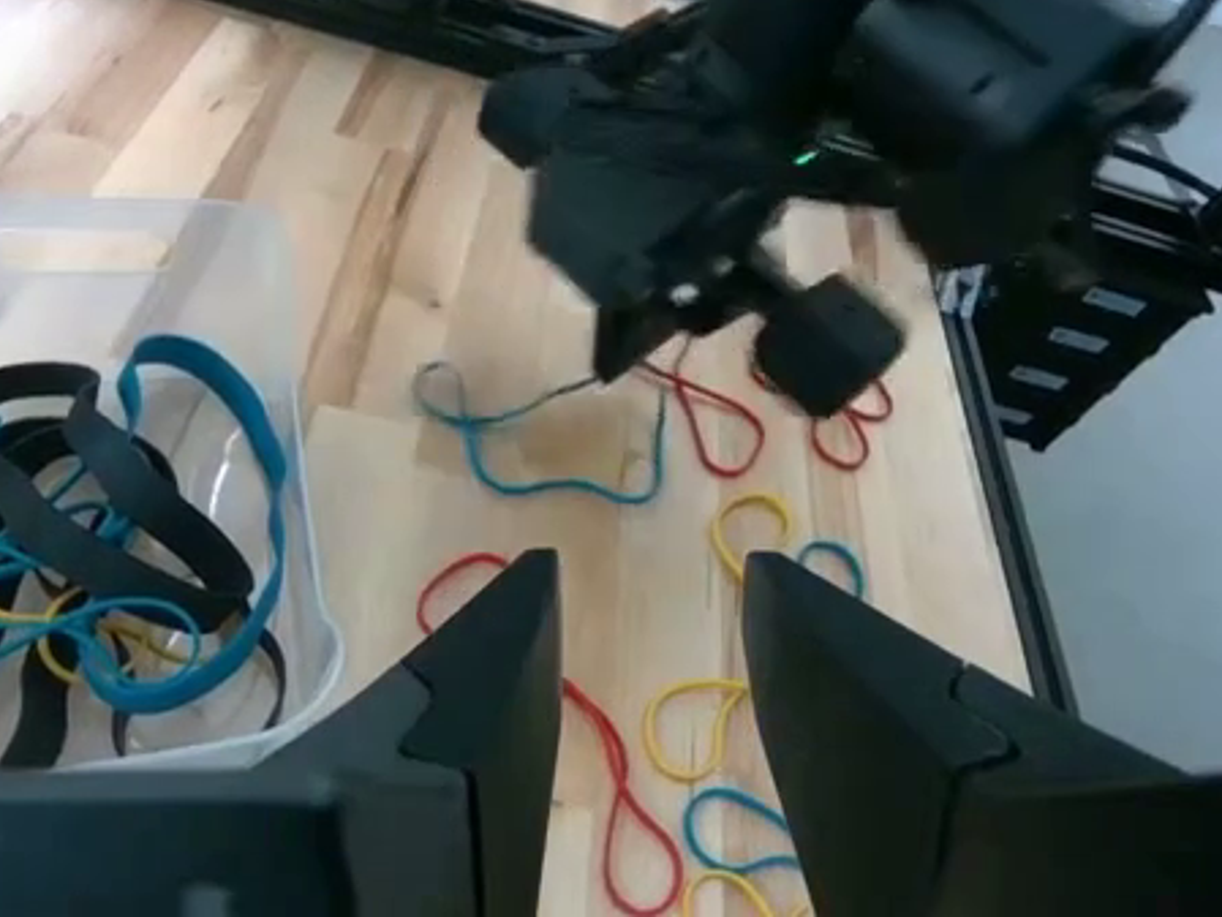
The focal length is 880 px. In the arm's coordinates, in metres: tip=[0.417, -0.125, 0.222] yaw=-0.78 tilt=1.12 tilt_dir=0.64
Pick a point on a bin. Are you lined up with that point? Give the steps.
Bin: pixel (284, 387)
Going straight down, the gripper lands: below the picture
Gap right in the picture ≈ -0.079 m
Gap up in the picture ≈ 0.205 m
Picture right, in the arm's axes = (cos(yaw), sin(yaw)) = (cos(-0.78), sin(-0.78)) = (0.711, -0.703)
Picture up, in the arm's axes = (-sin(yaw), cos(yaw)) = (0.703, 0.711)
Move = gap right × picture right + gap up × picture up = -0.079 × (0.711, -0.703) + 0.205 × (0.703, 0.711) = (0.088, 0.201) m
Target = tip + move = (0.417, -0.125) + (0.088, 0.201) = (0.505, 0.076) m
Length of the move = √(0.088² + 0.201²) = 0.219 m
Lined up (within 0.02 m)? 0.219 ≥ 0.02, so no
